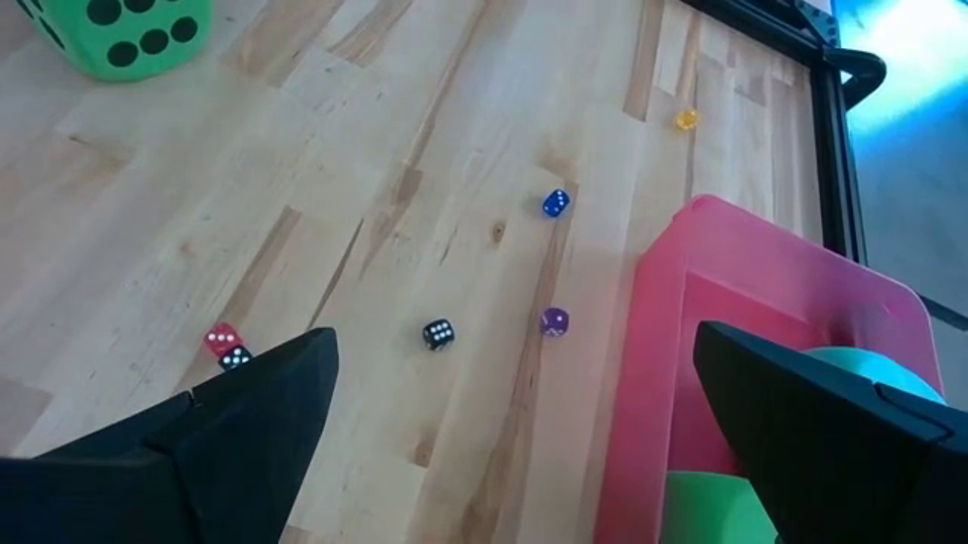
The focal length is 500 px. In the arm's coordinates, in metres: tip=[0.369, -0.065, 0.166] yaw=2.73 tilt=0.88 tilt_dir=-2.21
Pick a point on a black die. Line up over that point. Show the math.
Black die: pixel (439, 331)
Where the gripper would land: (412, 458)
Gap right in the image ≈ 0.008 m
Gap up in the image ≈ 0.066 m
Image right, in the arm's axes = (cos(yaw), sin(yaw)) = (cos(2.73), sin(2.73)) = (-0.916, 0.400)
Image up, in the arm's axes = (-sin(yaw), cos(yaw)) = (-0.400, -0.916)
Move = gap right · image right + gap up · image up = 0.008 · (-0.916, 0.400) + 0.066 · (-0.400, -0.916) = (-0.034, -0.057) m
New position = tip + move = (0.369, -0.065) + (-0.034, -0.057) = (0.335, -0.122) m
Length of the move = √((-0.034)² + (-0.057)²) = 0.066 m
Lined up to begin with (within 0.02 m)? 0.066 ≥ 0.02, so no
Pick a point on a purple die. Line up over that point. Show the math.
Purple die: pixel (552, 316)
Where the gripper would land: (412, 458)
Gap right in the image ≈ 0.079 m
Gap up in the image ≈ 0.084 m
Image right, in the arm's axes = (cos(yaw), sin(yaw)) = (cos(2.73), sin(2.73)) = (-0.916, 0.400)
Image up, in the arm's axes = (-sin(yaw), cos(yaw)) = (-0.400, -0.916)
Move = gap right · image right + gap up · image up = 0.079 · (-0.916, 0.400) + 0.084 · (-0.400, -0.916) = (-0.106, -0.045) m
New position = tip + move = (0.369, -0.065) + (-0.106, -0.045) = (0.263, -0.110) m
Length of the move = √((-0.106)² + (-0.045)²) = 0.115 m
Lined up to begin with (within 0.02 m)? 0.115 ≥ 0.02, so no
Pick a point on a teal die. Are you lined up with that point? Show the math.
Teal die: pixel (126, 40)
Where the gripper would land: (412, 458)
Gap right in the image ≈ -0.185 m
Gap up in the image ≈ 0.214 m
Image right, in the arm's axes = (cos(yaw), sin(yaw)) = (cos(2.73), sin(2.73)) = (-0.916, 0.400)
Image up, in the arm's axes = (-sin(yaw), cos(yaw)) = (-0.400, -0.916)
Move = gap right · image right + gap up · image up = -0.185 · (-0.916, 0.400) + 0.214 · (-0.400, -0.916) = (0.084, -0.270) m
New position = tip + move = (0.369, -0.065) + (0.084, -0.270) = (0.453, -0.335) m
Length of the move = √(0.084² + (-0.270)²) = 0.283 m
Lined up (within 0.02 m)? 0.283 ≥ 0.02, so no
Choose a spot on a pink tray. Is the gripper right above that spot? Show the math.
Pink tray: pixel (728, 271)
Where the gripper would land: (412, 458)
Gap right in the image ≈ 0.217 m
Gap up in the image ≈ 0.132 m
Image right, in the arm's axes = (cos(yaw), sin(yaw)) = (cos(2.73), sin(2.73)) = (-0.916, 0.400)
Image up, in the arm's axes = (-sin(yaw), cos(yaw)) = (-0.400, -0.916)
Move = gap right · image right + gap up · image up = 0.217 · (-0.916, 0.400) + 0.132 · (-0.400, -0.916) = (-0.252, -0.034) m
New position = tip + move = (0.369, -0.065) + (-0.252, -0.034) = (0.117, -0.099) m
Length of the move = √((-0.252)² + (-0.034)²) = 0.254 m
Lined up (within 0.02 m)? 0.254 ≥ 0.02, so no
